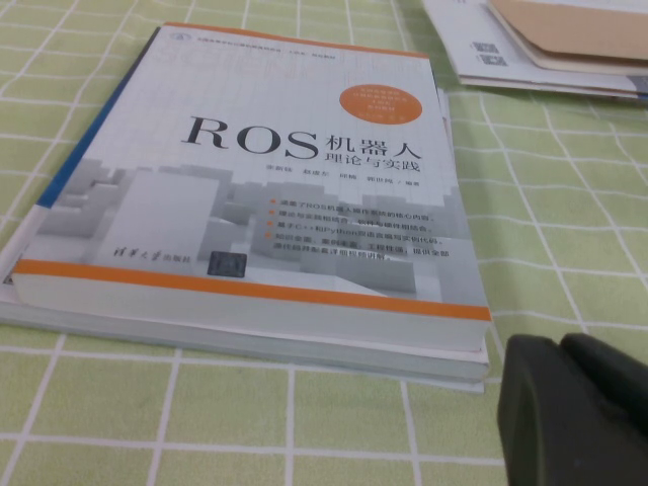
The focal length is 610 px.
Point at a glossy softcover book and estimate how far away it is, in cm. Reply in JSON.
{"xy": [304, 173], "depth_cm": 30.7}
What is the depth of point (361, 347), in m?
0.247
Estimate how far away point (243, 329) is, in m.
0.251
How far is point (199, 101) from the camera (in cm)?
35.7
